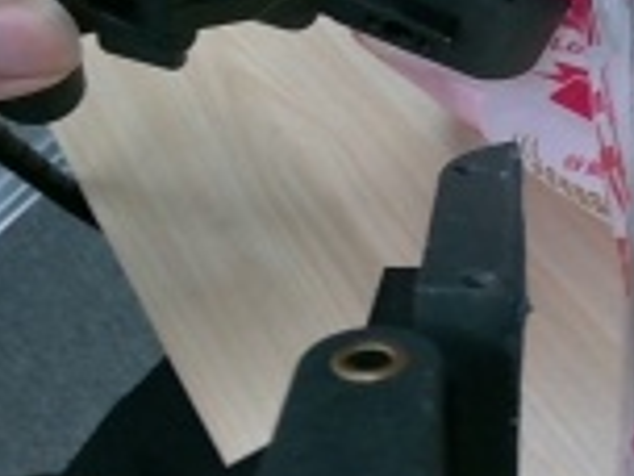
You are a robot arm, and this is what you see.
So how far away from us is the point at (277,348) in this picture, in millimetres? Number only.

285

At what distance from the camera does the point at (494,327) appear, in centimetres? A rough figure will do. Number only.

7

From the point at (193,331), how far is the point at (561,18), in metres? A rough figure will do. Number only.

0.18

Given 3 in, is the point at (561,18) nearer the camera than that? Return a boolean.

False

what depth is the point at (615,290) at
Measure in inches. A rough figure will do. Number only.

9

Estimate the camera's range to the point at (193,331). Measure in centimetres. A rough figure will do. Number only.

31

